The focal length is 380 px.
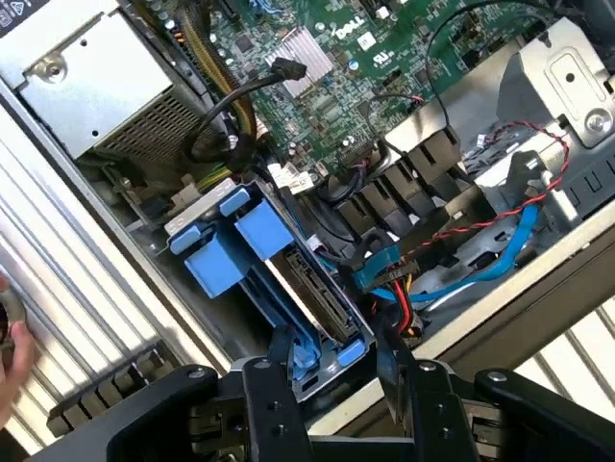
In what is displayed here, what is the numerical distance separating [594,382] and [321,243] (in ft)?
1.129

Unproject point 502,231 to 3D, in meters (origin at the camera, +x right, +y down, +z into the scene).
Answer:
(0.139, -0.003, 0.267)

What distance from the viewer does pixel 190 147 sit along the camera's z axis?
0.266m

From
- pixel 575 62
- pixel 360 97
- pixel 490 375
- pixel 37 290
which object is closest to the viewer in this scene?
pixel 490 375

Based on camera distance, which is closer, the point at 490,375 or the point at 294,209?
the point at 490,375

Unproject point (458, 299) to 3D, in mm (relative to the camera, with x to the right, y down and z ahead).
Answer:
(93, 40, 230)

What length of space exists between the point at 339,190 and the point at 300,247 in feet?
0.450

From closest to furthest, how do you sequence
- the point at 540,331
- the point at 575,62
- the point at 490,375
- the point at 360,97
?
the point at 490,375 → the point at 540,331 → the point at 575,62 → the point at 360,97

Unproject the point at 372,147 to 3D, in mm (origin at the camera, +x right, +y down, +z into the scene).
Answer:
(58, -78, 338)

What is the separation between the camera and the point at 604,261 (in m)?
0.199

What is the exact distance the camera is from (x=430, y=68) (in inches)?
13.22

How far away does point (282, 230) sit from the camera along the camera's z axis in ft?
0.671

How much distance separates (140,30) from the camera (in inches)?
7.69

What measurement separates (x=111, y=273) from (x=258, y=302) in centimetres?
20.5

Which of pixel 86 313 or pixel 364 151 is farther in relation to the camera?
pixel 86 313

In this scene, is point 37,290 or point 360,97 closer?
point 360,97

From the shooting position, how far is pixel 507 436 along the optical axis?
0.096 metres

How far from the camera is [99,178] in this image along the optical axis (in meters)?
0.204

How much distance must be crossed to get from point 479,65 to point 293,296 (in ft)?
0.936

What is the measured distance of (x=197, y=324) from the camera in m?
0.196

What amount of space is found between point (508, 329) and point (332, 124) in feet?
0.719

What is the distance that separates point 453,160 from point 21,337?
40.4 centimetres

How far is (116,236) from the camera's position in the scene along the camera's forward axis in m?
0.189
